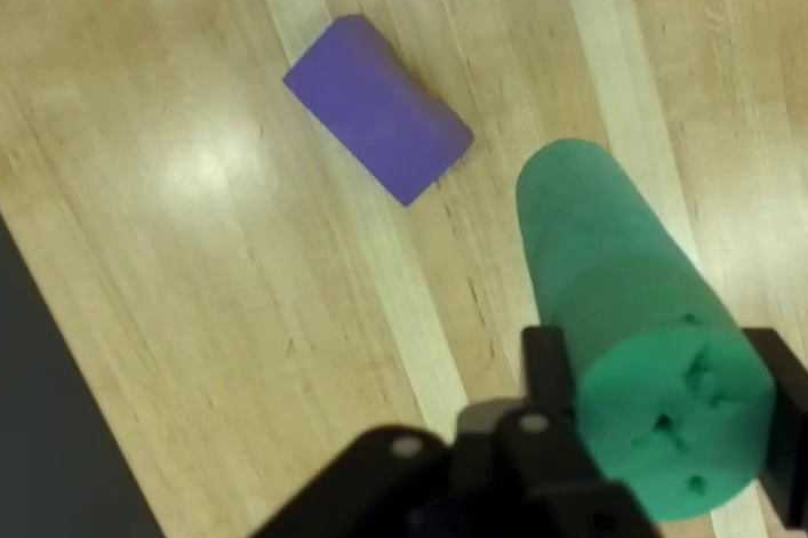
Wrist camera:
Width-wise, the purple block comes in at 40 mm.
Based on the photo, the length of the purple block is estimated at 75 mm.
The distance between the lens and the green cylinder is 141 mm.
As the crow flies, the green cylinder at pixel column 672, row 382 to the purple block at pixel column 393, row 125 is 242 mm.
